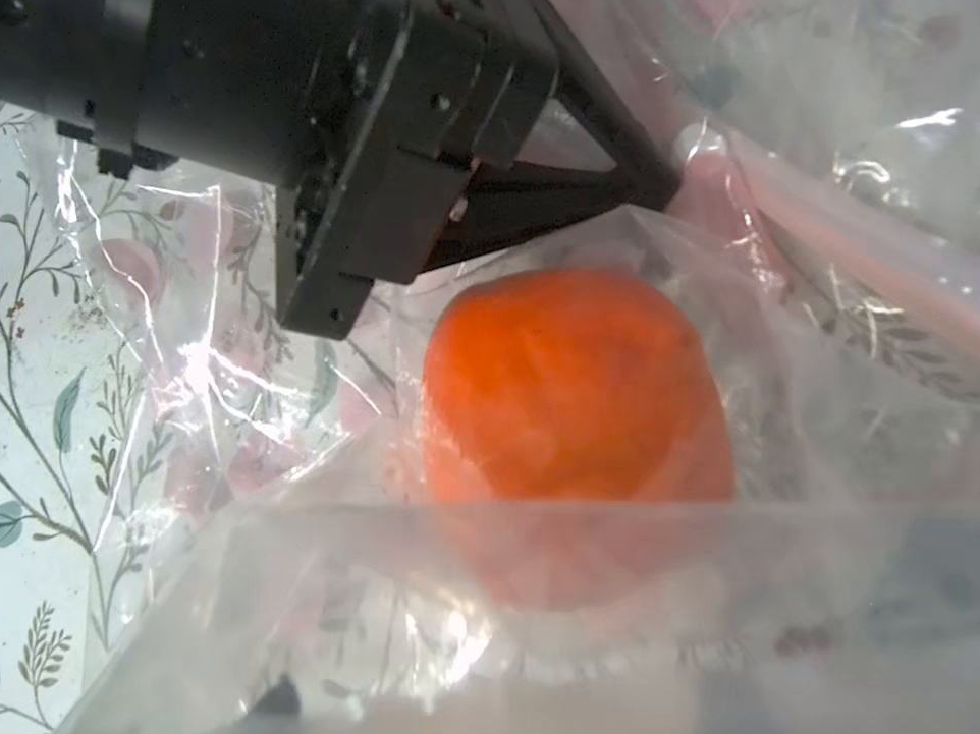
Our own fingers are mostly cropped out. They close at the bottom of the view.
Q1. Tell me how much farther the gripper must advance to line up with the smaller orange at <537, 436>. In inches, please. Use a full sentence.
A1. Only counting the approach direction, the smaller orange at <537, 436> is forward of the fingertip plane by 2.7 in.

